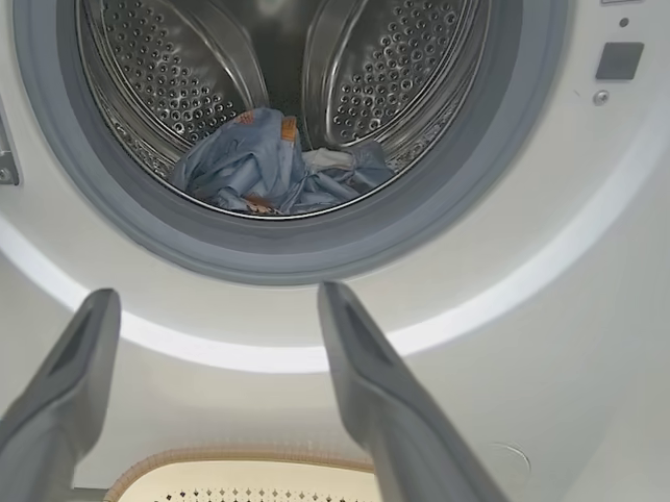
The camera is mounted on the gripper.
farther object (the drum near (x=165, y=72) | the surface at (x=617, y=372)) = drum near (x=165, y=72)
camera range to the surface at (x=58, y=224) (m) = 0.355
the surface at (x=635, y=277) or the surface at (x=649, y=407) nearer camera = surface at (x=635, y=277)
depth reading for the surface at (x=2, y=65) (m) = 0.279
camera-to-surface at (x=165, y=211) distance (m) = 0.376
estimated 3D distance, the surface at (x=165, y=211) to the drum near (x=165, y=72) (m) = 0.335
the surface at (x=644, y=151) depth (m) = 0.356
